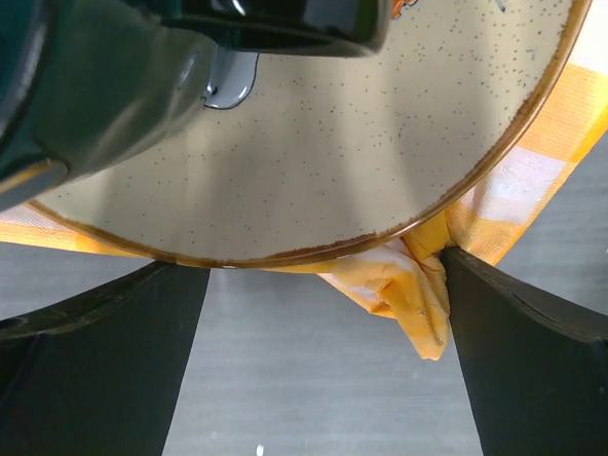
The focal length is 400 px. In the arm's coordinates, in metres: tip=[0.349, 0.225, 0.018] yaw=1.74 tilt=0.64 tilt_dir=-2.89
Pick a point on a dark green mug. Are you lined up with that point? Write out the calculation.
Dark green mug: at (117, 49)
Spot straight below the gripper: (322, 257)
Error right in the picture ≈ -0.028 m
Error up in the picture ≈ 0.063 m
Picture right, in the arm's axes = (cos(yaw), sin(yaw)) = (cos(1.74), sin(1.74)) = (-0.168, 0.986)
Picture up, in the arm's axes = (-sin(yaw), cos(yaw)) = (-0.986, -0.168)
Move = error right · picture right + error up · picture up = -0.028 · (-0.168, 0.986) + 0.063 · (-0.986, -0.168) = (-0.057, -0.038) m
Target = tip + move = (0.349, 0.225) + (-0.057, -0.038) = (0.292, 0.187) m
Length of the move = √((-0.057)² + (-0.038)²) = 0.069 m
Lined up (within 0.02 m)? 0.069 ≥ 0.02, so no
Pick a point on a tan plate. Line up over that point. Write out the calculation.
Tan plate: at (343, 152)
Spot straight below the gripper: (322, 257)
Error right in the picture ≈ 0.008 m
Error up in the picture ≈ 0.042 m
Picture right, in the arm's axes = (cos(yaw), sin(yaw)) = (cos(1.74), sin(1.74)) = (-0.168, 0.986)
Picture up, in the arm's axes = (-sin(yaw), cos(yaw)) = (-0.986, -0.168)
Move = error right · picture right + error up · picture up = 0.008 · (-0.168, 0.986) + 0.042 · (-0.986, -0.168) = (-0.043, 0.001) m
Target = tip + move = (0.349, 0.225) + (-0.043, 0.001) = (0.306, 0.226) m
Length of the move = √((-0.043)² + 0.001²) = 0.043 m
Already lined up (within 0.02 m)? 0.043 ≥ 0.02, so no
